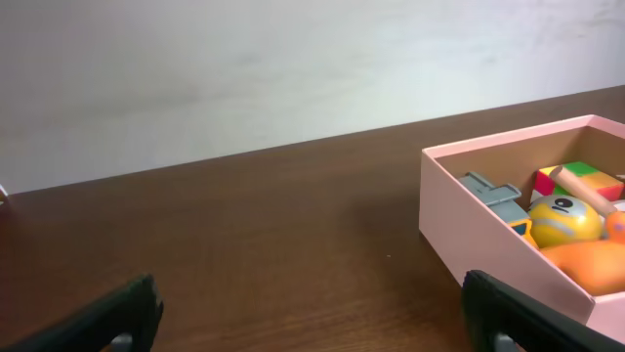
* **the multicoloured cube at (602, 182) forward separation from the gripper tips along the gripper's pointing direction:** 0.203 m
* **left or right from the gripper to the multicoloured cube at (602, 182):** right
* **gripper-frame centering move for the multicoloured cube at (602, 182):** right 0.282 m / down 0.068 m
